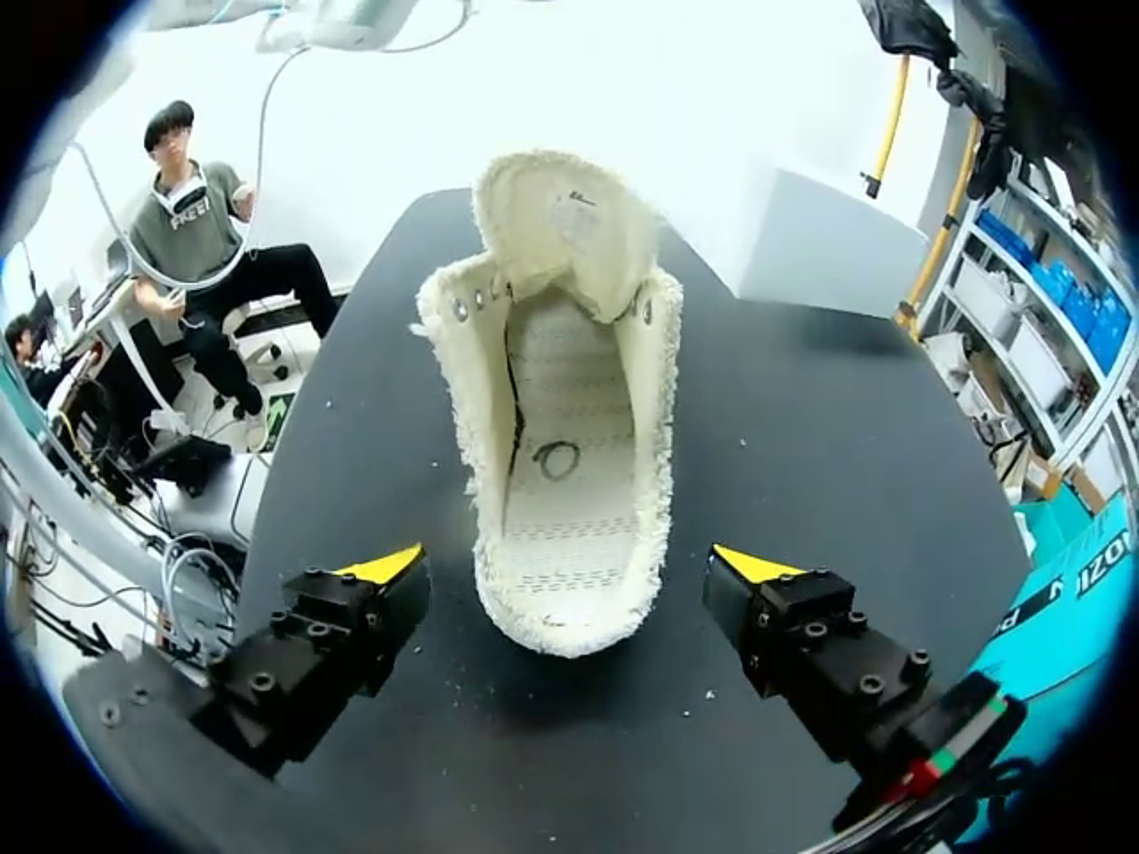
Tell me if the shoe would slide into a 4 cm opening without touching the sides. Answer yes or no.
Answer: No
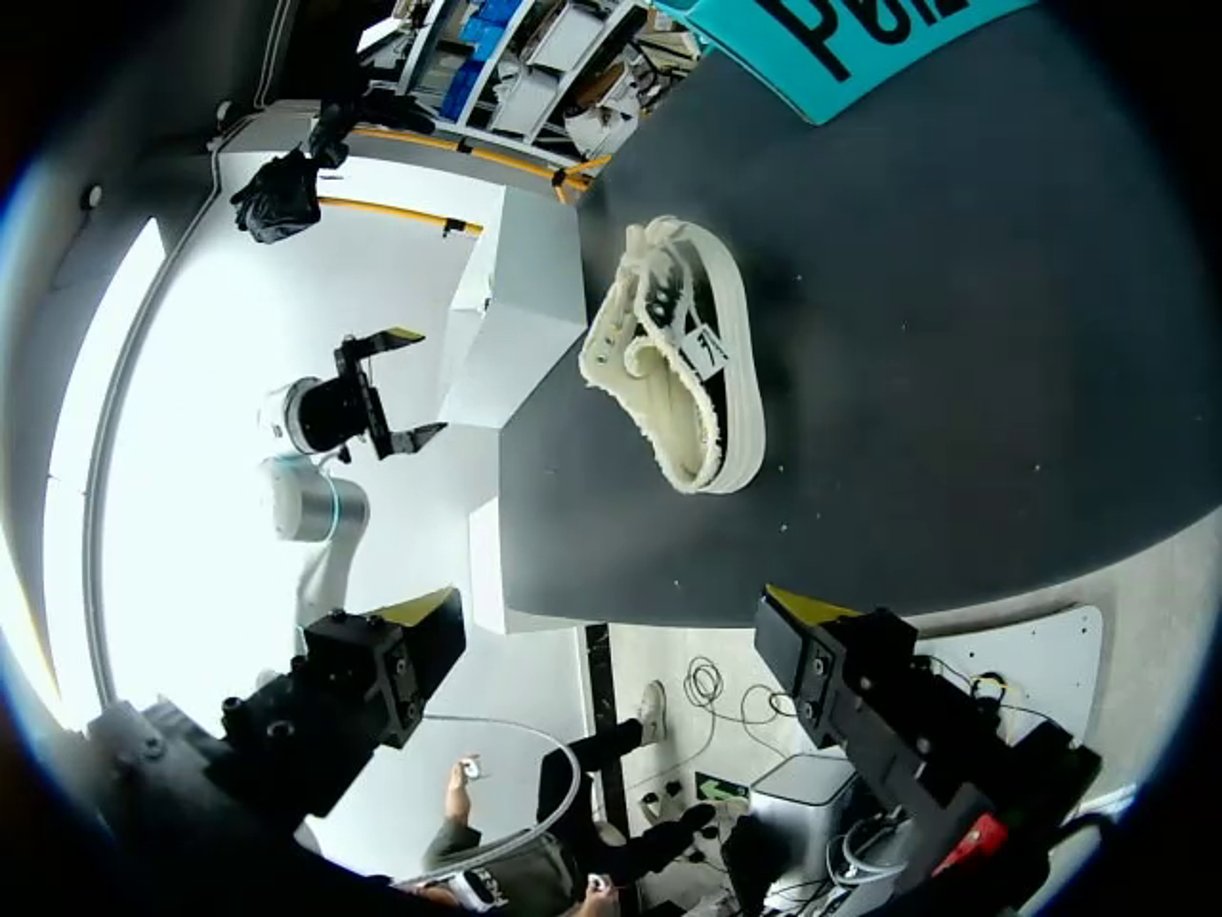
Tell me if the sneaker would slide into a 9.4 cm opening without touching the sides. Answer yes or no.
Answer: No
